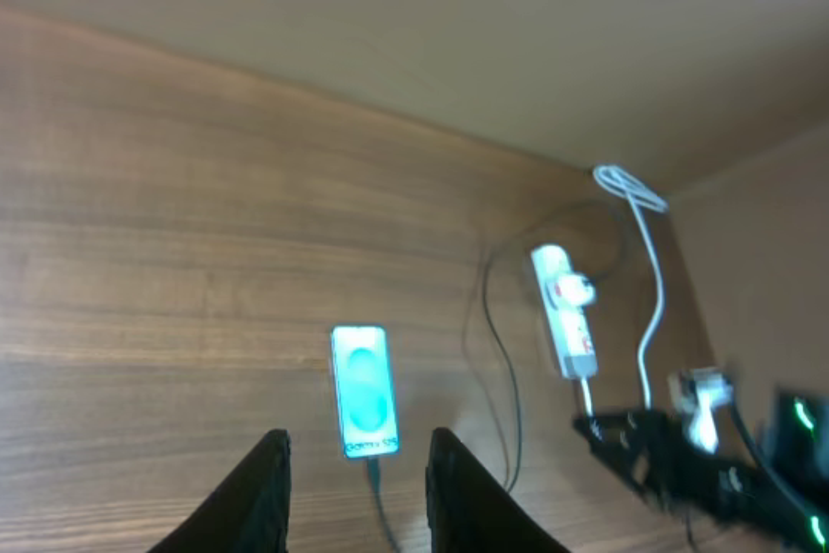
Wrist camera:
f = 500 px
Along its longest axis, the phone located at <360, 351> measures 14 cm.
